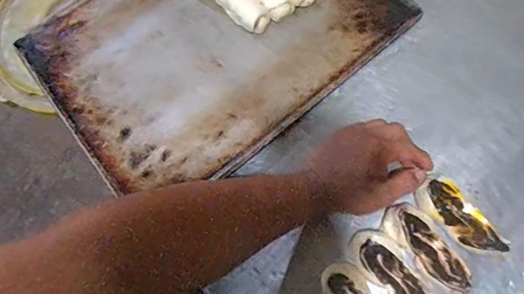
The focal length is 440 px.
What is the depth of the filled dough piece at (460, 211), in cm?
47.9
